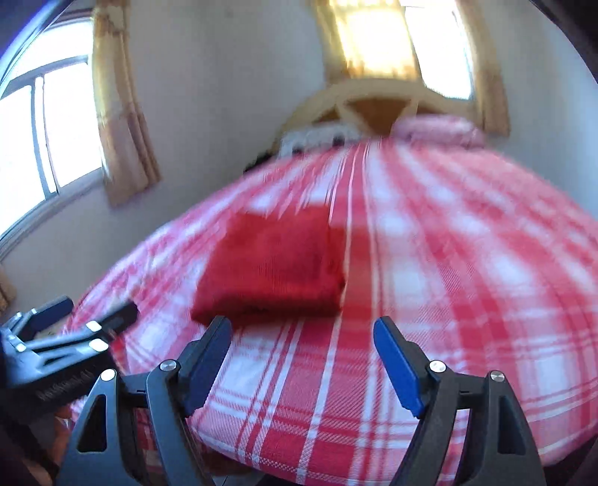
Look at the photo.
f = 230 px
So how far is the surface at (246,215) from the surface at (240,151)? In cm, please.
About 192.5cm apart.
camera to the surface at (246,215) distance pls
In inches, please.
I'd say 16.6in.
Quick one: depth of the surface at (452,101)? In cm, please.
About 117.5cm from the camera.
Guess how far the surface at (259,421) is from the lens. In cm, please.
The surface at (259,421) sits about 15.8cm away.
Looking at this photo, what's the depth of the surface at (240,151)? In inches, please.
Estimated at 79.5in.
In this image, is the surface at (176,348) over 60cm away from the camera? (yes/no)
no
